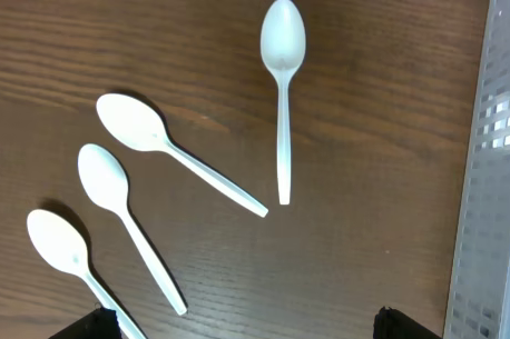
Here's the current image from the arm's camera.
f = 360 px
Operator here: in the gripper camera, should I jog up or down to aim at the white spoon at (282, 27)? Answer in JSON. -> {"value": "up"}
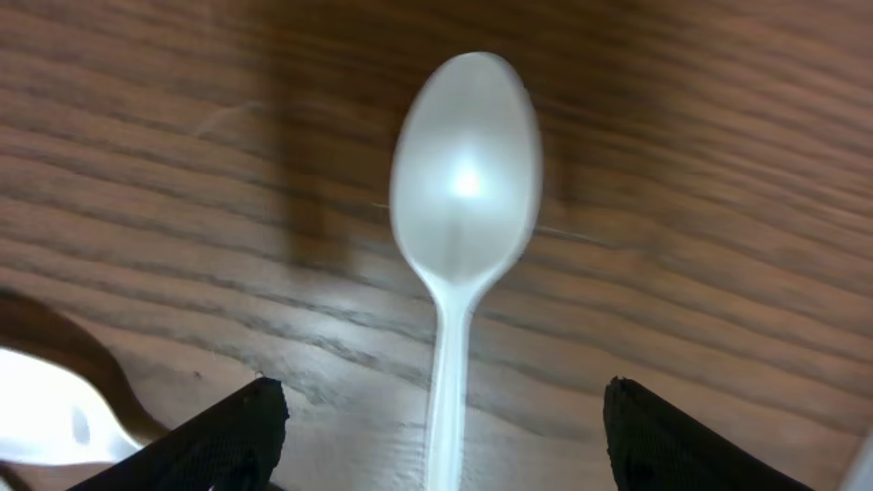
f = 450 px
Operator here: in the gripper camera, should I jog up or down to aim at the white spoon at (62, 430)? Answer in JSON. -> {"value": "down"}
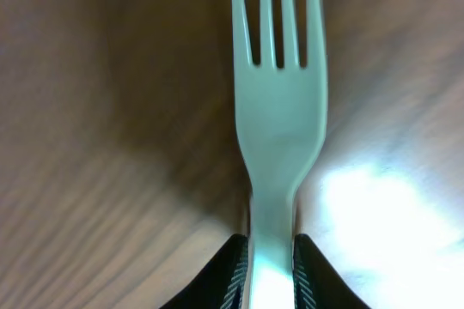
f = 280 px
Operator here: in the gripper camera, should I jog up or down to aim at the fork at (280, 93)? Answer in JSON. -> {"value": "up"}
